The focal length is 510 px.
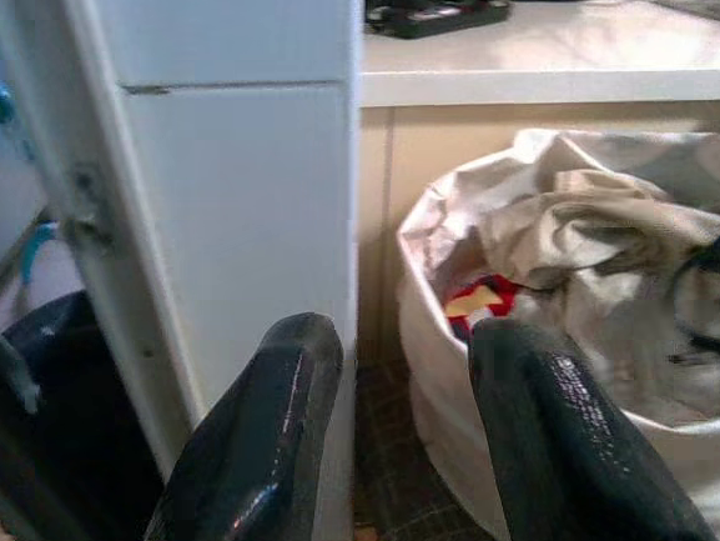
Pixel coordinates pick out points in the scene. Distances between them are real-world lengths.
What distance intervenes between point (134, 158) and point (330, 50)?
12.4cm

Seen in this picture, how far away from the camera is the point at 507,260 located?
481mm

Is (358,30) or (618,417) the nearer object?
(618,417)

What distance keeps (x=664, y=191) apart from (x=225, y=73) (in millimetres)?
446

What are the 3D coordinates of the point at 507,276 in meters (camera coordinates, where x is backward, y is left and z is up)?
(-0.482, -0.139, -0.006)

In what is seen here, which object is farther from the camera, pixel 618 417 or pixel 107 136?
pixel 107 136

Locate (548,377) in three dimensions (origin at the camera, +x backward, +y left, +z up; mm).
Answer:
(-71, -27, -15)

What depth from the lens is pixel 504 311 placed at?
18.30 inches

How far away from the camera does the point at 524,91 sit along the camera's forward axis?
55.2 cm

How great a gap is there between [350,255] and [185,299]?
0.122 meters

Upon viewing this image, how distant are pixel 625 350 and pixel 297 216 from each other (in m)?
0.272

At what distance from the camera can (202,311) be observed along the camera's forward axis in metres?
0.370

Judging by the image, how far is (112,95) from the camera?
263 millimetres

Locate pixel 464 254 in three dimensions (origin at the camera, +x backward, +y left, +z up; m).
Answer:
(-0.518, -0.106, 0.016)

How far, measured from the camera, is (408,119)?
55.3 centimetres

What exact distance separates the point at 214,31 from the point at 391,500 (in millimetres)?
427

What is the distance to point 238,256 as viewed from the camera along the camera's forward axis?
1.146 feet

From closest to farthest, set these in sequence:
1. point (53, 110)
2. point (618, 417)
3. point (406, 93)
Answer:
point (618, 417) < point (53, 110) < point (406, 93)

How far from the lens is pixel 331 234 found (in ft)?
1.169

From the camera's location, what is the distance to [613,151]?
0.509m

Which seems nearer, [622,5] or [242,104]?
[242,104]

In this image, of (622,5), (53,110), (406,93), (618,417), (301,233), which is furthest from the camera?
(622,5)

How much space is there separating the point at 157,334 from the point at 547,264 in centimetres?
31.5
